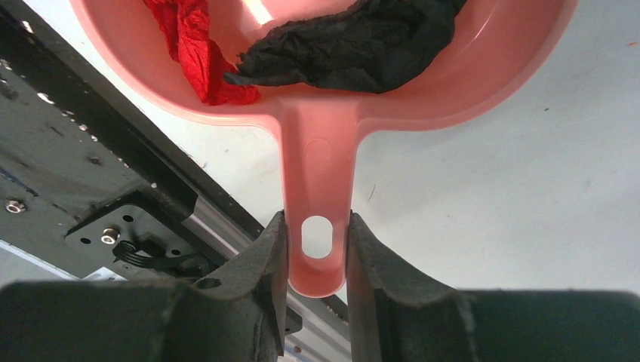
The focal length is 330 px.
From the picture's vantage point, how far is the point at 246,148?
18.6 cm

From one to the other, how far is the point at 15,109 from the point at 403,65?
0.188 metres

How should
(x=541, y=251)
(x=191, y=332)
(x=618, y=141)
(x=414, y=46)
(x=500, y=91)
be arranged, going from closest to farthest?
(x=191, y=332) → (x=500, y=91) → (x=414, y=46) → (x=618, y=141) → (x=541, y=251)

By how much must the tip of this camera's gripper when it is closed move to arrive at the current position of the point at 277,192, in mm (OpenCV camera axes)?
(-27, -10, 59)

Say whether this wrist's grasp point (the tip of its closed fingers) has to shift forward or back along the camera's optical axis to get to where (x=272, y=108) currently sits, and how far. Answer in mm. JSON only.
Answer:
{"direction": "back", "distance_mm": 41}

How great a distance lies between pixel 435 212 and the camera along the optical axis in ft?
0.753

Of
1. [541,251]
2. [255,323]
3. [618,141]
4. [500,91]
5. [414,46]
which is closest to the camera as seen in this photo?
[255,323]

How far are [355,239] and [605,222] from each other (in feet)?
0.814

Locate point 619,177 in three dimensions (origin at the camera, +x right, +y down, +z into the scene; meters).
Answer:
(0.200, -0.002, 0.217)

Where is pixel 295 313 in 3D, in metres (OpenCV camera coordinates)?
(-0.026, 0.125, 0.307)

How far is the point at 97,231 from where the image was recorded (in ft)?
0.709

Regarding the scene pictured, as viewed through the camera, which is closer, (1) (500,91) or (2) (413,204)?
(1) (500,91)

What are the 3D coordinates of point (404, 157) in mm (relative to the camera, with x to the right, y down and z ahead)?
(50, -14, 197)

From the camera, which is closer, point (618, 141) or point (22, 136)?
point (22, 136)

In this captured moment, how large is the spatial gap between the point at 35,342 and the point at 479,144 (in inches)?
8.13

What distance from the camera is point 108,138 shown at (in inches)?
7.01

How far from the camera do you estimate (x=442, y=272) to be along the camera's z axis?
0.914 feet

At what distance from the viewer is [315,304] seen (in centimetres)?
31.5

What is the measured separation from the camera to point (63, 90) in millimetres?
161

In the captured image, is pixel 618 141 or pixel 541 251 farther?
pixel 541 251

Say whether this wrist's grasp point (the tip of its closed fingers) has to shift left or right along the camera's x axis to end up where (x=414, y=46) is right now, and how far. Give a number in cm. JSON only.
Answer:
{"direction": "right", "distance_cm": 3.6}

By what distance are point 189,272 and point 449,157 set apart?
0.200 m

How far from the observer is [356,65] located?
0.414 feet

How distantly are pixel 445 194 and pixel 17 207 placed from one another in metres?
0.266

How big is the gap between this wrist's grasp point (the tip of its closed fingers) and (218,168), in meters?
0.079

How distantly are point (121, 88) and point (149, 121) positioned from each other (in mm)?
24

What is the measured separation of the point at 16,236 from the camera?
0.212 m
